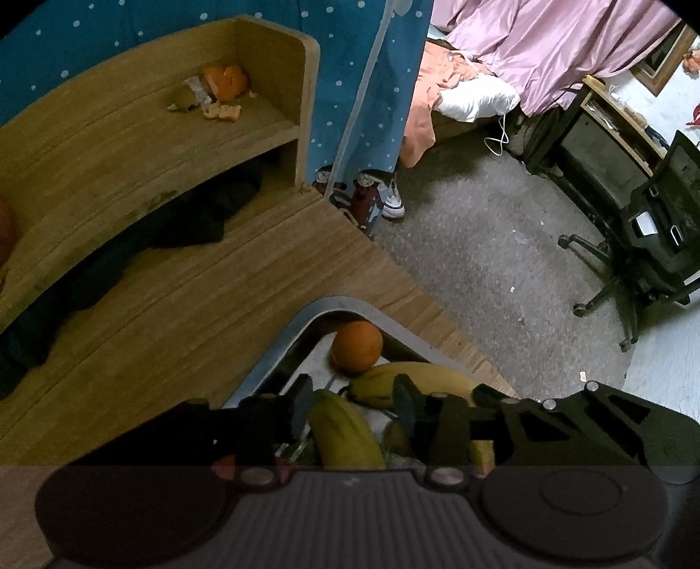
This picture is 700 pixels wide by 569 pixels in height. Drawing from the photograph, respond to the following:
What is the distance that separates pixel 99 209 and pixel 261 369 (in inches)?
6.34

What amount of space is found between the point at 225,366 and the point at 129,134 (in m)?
0.209

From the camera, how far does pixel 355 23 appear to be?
0.754 ft

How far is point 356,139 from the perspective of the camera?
40.1 cm

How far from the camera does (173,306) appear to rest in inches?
8.67

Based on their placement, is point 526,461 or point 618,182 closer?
point 526,461

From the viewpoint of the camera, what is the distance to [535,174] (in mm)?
1666

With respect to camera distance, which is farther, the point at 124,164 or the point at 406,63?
the point at 406,63

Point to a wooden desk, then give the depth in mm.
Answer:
(175, 315), 218 mm

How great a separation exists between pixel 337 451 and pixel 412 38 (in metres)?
0.392

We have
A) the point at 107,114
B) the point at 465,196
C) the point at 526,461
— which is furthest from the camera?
the point at 465,196

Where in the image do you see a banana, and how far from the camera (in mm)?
(430, 376), 197 mm

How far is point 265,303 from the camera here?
0.235 meters

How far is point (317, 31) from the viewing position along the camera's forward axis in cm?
23.1

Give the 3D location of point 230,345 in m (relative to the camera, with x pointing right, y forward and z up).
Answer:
(-0.085, 0.218, -0.030)

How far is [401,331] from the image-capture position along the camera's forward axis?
0.229 m

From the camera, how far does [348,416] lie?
18.3cm

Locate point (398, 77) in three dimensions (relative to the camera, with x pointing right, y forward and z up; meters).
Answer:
(0.053, 0.311, 0.260)

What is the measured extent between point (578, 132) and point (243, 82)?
7.045 feet
